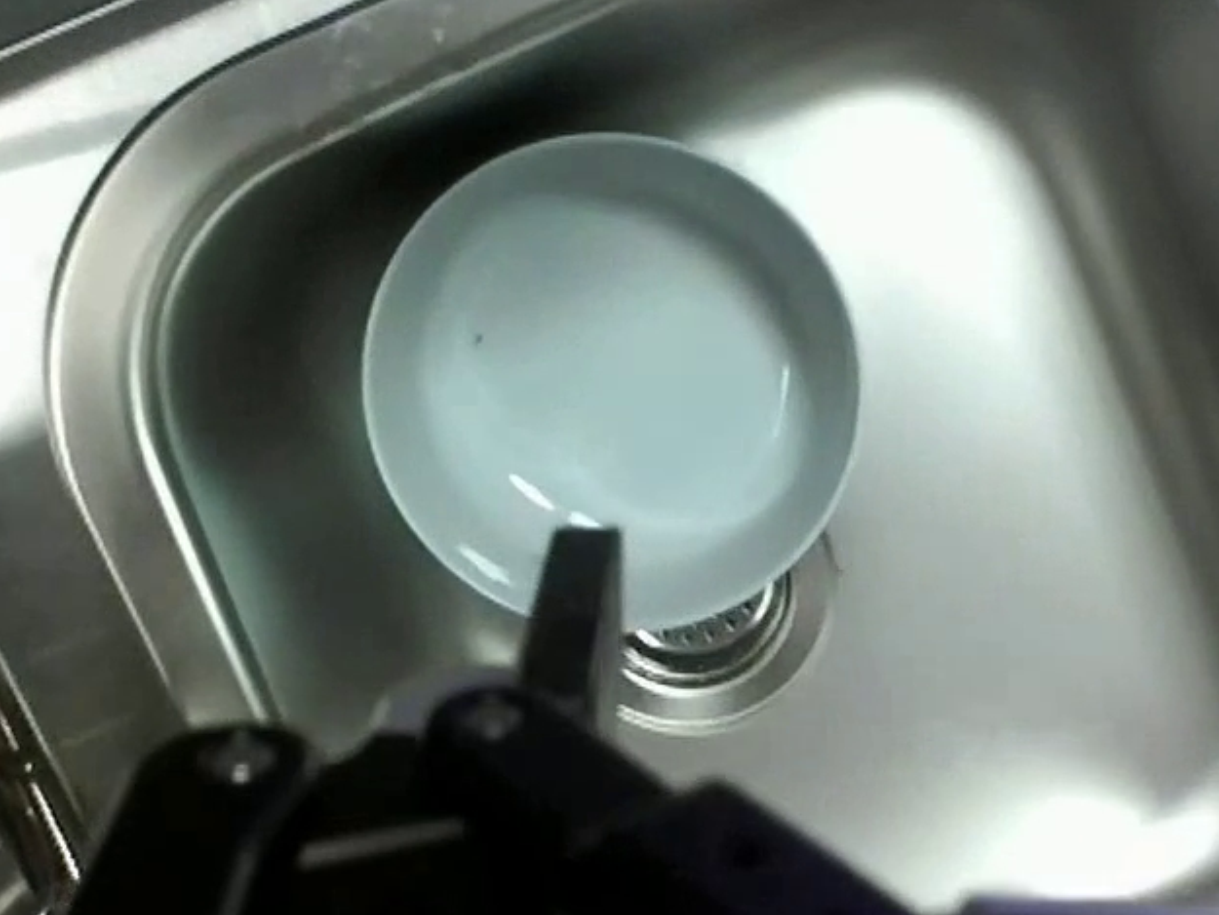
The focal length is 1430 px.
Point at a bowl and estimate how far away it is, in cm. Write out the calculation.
Position in the image: (611, 356)
Endpoints: (371, 315), (852, 450)
Span in the image = √((852 - 371)² + (450 - 315)²) = 500 px
Physical span ≈ 18.0 cm
Depth = focal length · physical span / span in the image = 1430 · 18.0 / 500 = 51.5 cm
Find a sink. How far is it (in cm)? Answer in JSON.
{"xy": [1046, 572], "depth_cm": 57.2}
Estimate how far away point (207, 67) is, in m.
0.404
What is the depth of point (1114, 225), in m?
0.539
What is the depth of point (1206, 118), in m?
0.461
